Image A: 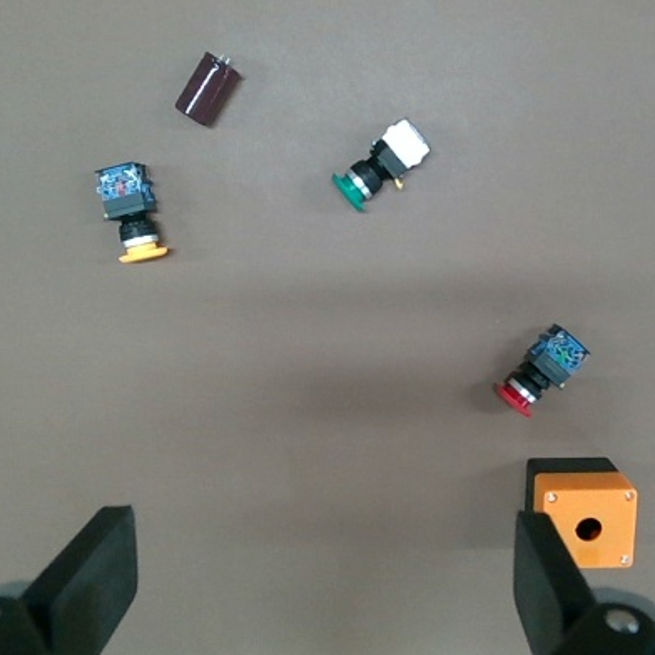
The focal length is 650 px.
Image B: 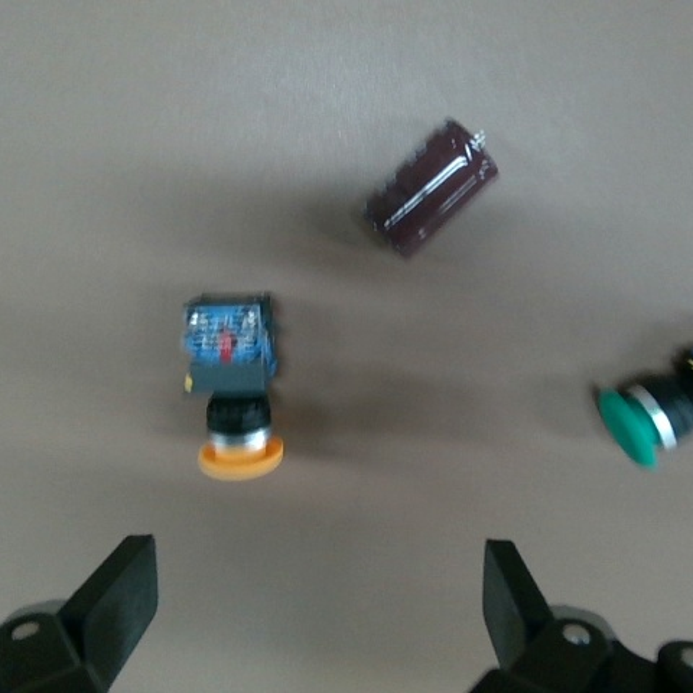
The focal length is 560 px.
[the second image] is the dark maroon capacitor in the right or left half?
right
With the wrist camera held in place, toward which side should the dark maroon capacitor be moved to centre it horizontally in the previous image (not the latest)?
right
